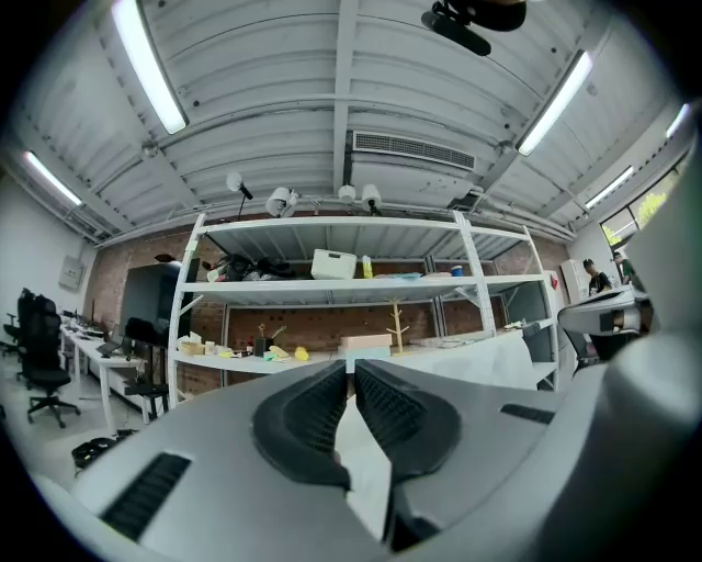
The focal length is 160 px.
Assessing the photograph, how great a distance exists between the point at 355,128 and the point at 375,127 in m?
0.183

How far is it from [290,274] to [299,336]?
0.688 meters

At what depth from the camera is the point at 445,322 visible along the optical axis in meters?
1.478

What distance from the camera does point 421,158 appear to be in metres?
1.222

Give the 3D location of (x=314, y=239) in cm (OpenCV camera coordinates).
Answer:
(-27.5, -29.7, 119.4)

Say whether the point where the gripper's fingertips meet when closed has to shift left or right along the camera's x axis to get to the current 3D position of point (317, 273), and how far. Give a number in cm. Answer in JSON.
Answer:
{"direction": "left", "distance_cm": 19.0}

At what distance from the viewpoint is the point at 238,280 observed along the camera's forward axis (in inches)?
36.30

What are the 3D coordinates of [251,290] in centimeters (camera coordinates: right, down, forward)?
(-53.2, 5.7, 80.7)

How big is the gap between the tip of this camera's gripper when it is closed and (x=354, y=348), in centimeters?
74.3

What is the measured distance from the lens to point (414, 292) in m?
1.066

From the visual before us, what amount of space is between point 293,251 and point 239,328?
0.856 metres

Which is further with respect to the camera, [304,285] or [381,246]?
[381,246]

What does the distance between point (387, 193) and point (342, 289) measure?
131.2cm

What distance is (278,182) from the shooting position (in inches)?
68.12

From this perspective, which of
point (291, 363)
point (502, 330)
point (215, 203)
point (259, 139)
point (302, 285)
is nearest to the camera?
point (291, 363)

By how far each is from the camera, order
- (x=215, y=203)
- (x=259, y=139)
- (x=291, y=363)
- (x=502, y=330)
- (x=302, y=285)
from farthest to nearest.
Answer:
(x=215, y=203), (x=259, y=139), (x=502, y=330), (x=302, y=285), (x=291, y=363)

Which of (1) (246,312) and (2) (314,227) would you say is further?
(1) (246,312)

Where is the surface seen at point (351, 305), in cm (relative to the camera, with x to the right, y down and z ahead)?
(0.2, 22.8, 143.6)

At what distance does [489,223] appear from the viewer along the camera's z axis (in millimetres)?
2000

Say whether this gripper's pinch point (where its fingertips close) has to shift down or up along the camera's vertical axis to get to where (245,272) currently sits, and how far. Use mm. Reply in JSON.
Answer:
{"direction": "up", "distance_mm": 97}

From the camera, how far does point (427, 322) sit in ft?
4.861

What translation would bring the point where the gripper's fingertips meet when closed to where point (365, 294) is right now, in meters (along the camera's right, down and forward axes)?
(0.086, 0.044, 0.958)

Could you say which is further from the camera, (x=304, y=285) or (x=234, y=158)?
(x=234, y=158)

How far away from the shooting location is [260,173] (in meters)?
1.570

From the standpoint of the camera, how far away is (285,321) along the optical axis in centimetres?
136.7

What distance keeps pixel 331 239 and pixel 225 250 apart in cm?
93.0

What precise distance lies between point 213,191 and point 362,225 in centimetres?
212.1
